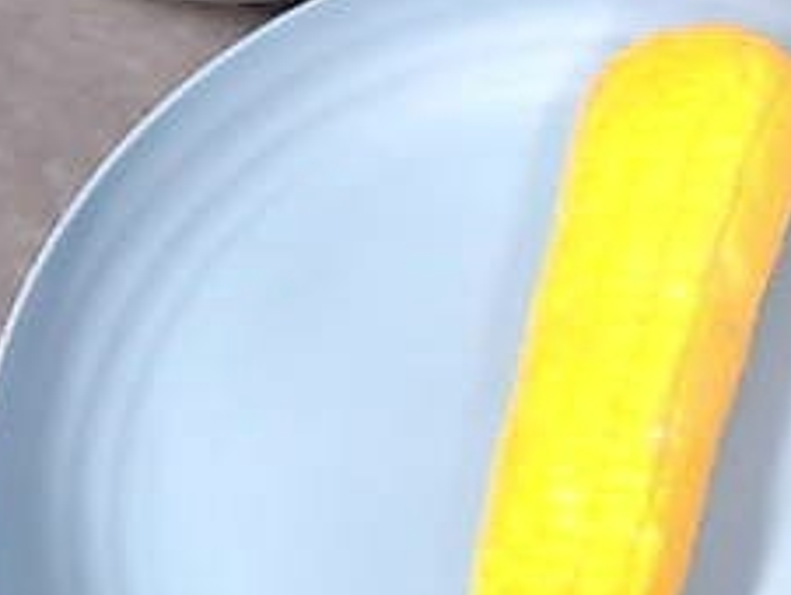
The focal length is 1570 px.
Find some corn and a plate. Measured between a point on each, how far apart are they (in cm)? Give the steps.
Corn: pixel (645, 379), depth: about 25.4 cm
Plate: pixel (194, 460), depth: about 32.0 cm
Gap across the image: about 7.9 cm
Depth gap = 32.0 - 25.4 = 6.6 cm
Distance = sqrt(gap across the image^2 + depth gap^2) = sqrt(7.9^2 + 6.6^2) = 10.3 cm
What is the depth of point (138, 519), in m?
0.317
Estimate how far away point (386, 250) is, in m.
0.324
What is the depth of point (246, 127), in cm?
33.4
